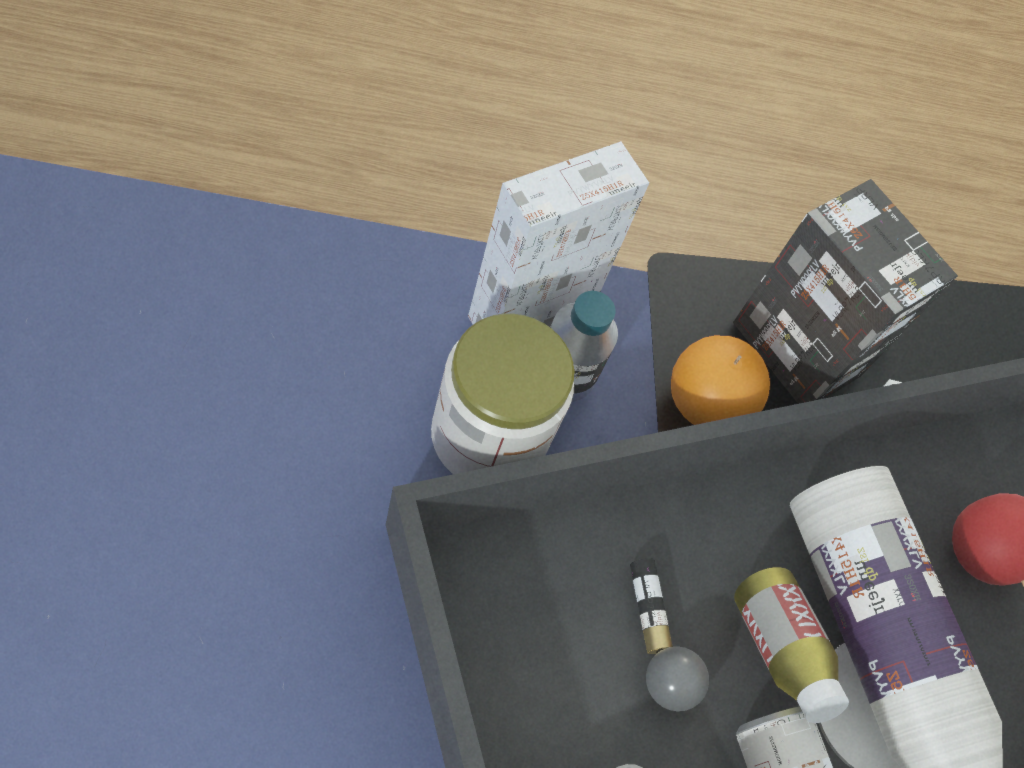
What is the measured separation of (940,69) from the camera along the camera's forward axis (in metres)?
2.034

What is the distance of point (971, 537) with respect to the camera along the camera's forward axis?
32.40 inches

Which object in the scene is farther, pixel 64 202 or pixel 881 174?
pixel 881 174

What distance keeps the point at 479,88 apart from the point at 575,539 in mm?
1180

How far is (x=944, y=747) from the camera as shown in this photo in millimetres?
723

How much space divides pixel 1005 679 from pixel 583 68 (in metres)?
1.325

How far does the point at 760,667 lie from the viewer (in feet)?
2.628

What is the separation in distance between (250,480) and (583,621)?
259 millimetres

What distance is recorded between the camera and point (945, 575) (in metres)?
0.859

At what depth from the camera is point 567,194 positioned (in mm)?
744

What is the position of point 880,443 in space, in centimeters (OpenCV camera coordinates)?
(29.7, 4.8, 90.2)

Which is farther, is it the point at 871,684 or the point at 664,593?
the point at 664,593

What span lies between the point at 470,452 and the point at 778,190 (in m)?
1.215

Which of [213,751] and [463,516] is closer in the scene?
[213,751]

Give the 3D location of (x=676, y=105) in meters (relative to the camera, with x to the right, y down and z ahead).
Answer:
(0.278, -0.470, 1.888)

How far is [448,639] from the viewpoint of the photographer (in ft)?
2.298

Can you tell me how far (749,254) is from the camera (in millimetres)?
1772
